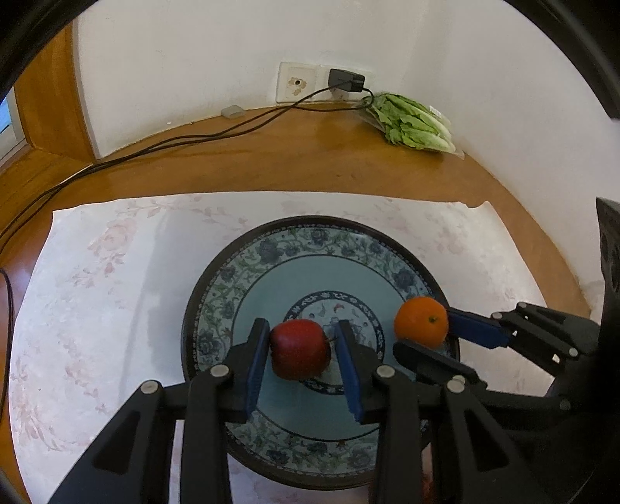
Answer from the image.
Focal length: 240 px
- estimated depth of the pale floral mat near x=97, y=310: 5 in
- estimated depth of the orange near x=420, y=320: 5 in
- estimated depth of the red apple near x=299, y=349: 4 in
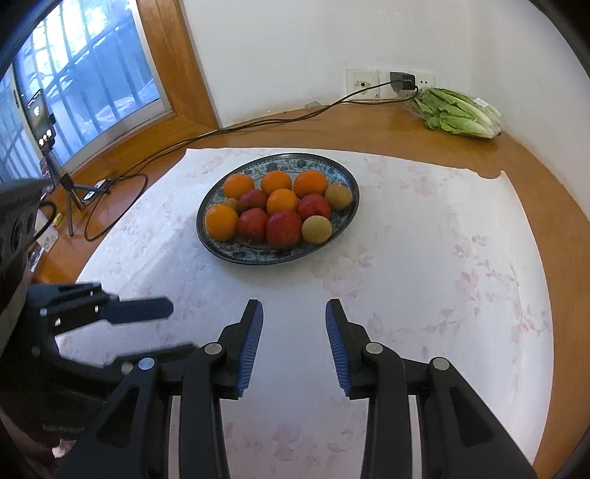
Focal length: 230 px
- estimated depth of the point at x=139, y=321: 5 in
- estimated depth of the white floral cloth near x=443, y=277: 6 in
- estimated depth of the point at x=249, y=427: 5 in
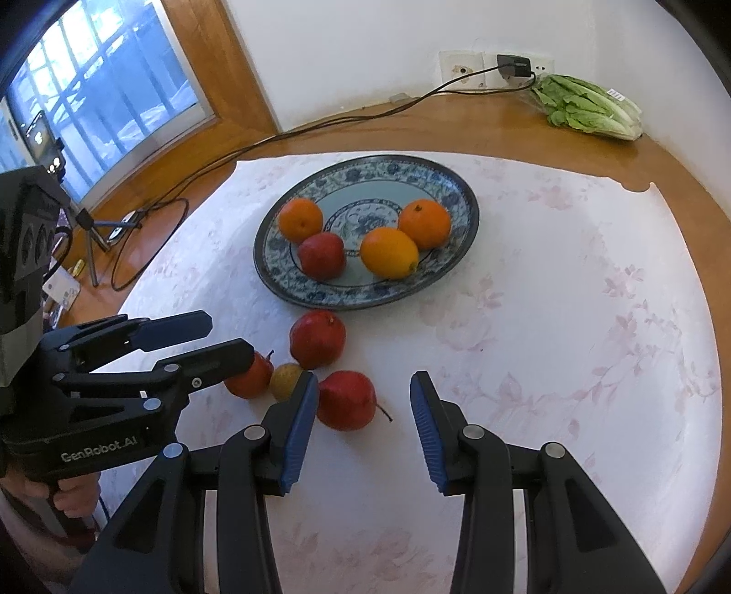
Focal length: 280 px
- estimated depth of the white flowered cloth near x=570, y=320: 6 in
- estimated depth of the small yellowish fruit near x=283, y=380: 6 in
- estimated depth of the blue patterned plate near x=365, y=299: 7 in
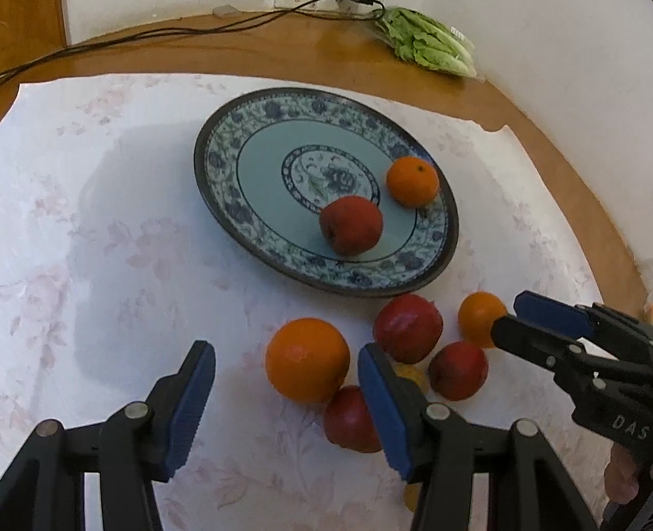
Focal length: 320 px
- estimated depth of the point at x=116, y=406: 4 in
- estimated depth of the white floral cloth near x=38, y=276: 4 in
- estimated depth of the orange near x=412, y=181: 8 in
